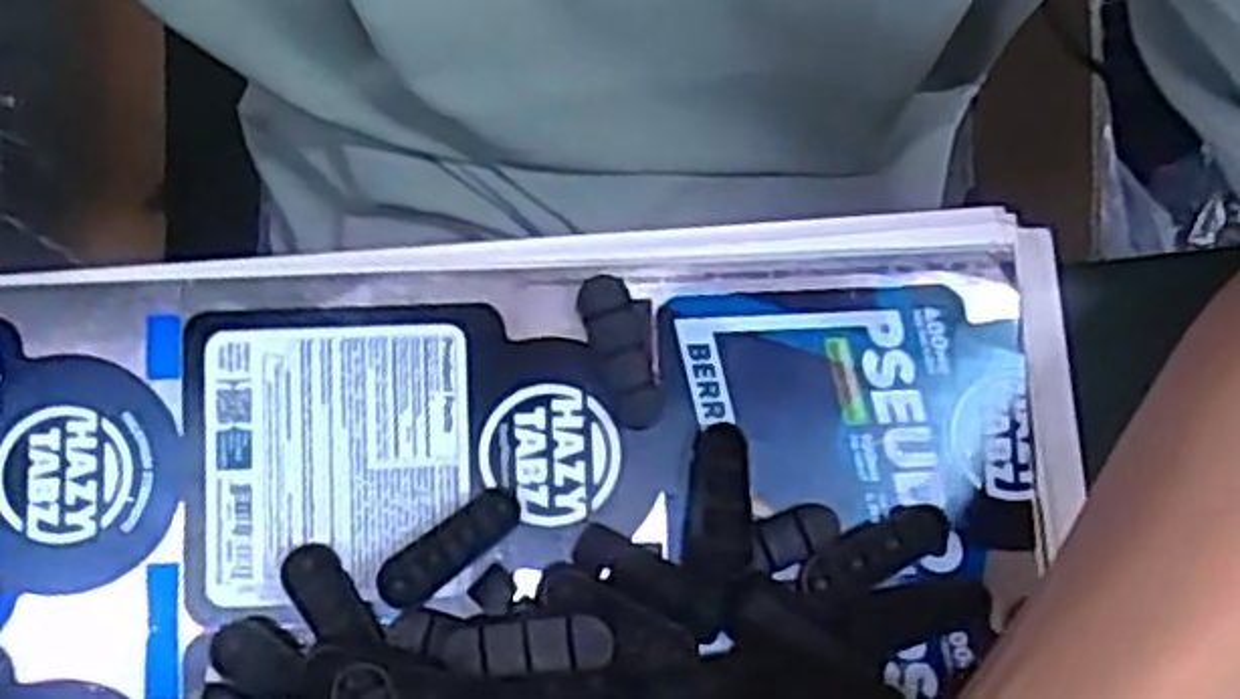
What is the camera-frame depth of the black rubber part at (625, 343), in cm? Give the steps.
Opposite edges: (604, 275), (646, 428)
Real size across the line of sight ≈ 4.9 cm
Size in the image = √((646 − 604)² + (428 − 275)²) = 159 px
Focal length ≈ 1210 px
Depth = focal length × real size ÷ size in the image = 1210 × 4.9 ÷ 159 = 37.3 cm
